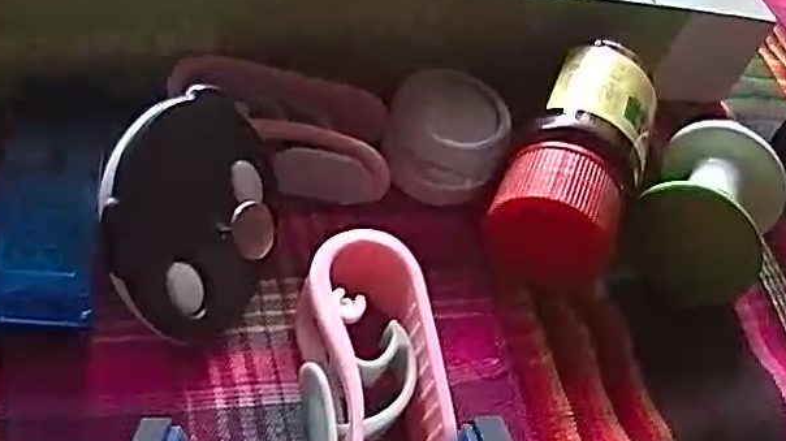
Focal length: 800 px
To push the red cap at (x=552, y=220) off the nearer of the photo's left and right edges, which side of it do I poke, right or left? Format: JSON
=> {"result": "left"}
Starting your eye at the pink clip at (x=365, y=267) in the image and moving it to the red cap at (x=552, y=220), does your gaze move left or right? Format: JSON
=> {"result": "right"}
